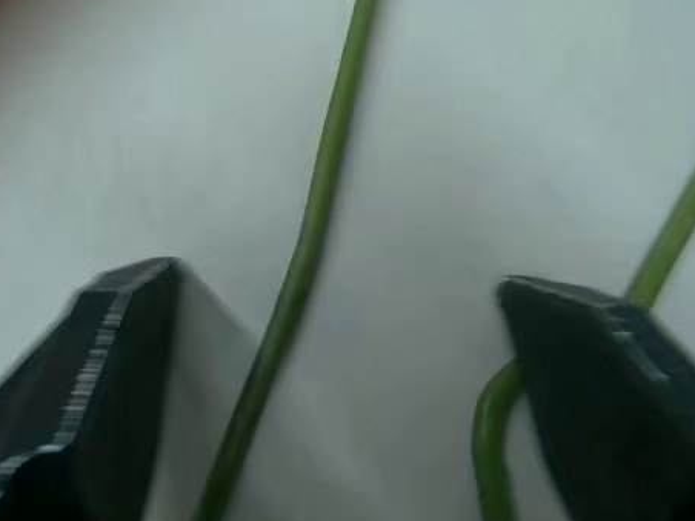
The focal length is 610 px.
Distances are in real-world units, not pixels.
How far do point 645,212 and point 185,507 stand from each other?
3.62 inches

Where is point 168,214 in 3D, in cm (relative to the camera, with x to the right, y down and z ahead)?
(-3.2, -0.8, 10.5)

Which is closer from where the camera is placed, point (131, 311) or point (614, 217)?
point (131, 311)

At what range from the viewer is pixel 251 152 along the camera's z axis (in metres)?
0.109

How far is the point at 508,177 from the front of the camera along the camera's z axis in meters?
0.112

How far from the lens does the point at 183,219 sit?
0.105 metres

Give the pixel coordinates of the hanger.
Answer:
[320, 195]

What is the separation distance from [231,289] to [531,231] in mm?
53

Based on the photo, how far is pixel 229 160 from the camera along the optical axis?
0.109 metres

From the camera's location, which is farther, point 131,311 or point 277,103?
point 277,103

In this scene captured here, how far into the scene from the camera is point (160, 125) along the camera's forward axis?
11.0 centimetres

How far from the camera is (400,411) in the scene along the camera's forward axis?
0.098 m

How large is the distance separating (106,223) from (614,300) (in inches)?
3.19

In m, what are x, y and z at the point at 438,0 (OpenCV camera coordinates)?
(0.018, -0.052, 0.123)

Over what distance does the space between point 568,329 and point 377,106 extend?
55 mm

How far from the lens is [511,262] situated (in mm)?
107

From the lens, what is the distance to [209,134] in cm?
11.0
